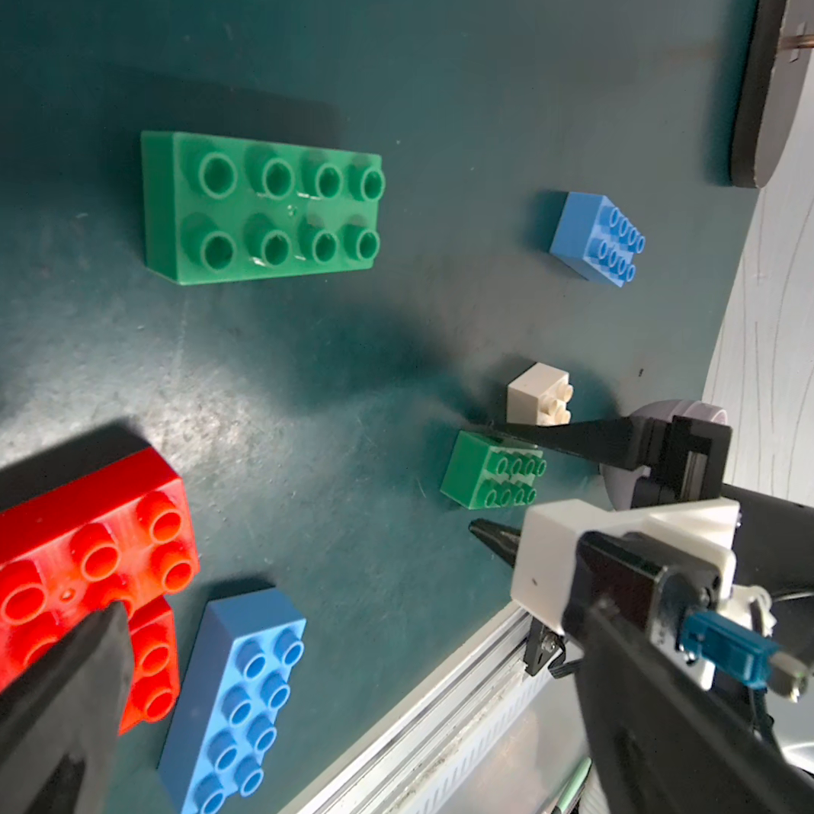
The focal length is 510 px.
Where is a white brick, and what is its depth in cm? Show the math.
Pixel: (543, 392)
Opposite edges: (506, 391), (571, 397)
Apparent size = sqrt((571 - 506)^2 + (397 - 391)^2) = 65 px
True size ≈ 3.7 cm
Distance = focal length * true size / apparent size = 510 * 3.7 / 65 = 29.0 cm
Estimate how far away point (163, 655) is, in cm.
13.9
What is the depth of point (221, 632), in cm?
16.6
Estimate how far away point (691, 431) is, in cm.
24.0
